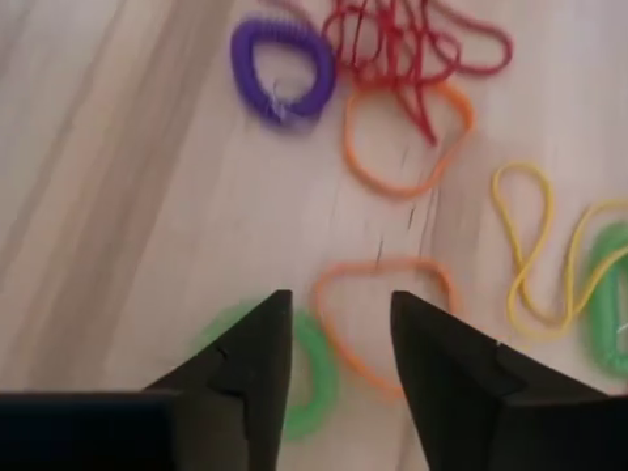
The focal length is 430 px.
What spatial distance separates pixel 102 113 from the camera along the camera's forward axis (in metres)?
0.182

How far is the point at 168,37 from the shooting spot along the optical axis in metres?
0.194

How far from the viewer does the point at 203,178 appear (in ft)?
0.580

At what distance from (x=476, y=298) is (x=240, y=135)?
0.395 ft

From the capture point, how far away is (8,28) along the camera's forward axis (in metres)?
0.189

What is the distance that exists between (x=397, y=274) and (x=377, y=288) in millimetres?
10

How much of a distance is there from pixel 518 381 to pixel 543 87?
186 mm

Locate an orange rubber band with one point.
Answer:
(326,291)

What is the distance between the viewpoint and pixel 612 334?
168 millimetres

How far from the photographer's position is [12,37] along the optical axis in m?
0.188

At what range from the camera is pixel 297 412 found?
15.5cm

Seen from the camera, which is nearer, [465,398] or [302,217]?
[465,398]

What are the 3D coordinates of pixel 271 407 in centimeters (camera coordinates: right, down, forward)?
(-0.8, 3.2, 7.8)

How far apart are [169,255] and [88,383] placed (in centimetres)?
5.5

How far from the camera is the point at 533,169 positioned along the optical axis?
190mm

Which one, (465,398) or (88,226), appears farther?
(88,226)

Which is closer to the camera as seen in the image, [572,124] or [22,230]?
[22,230]

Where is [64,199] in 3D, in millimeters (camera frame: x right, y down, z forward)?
(-102, -15, 170)
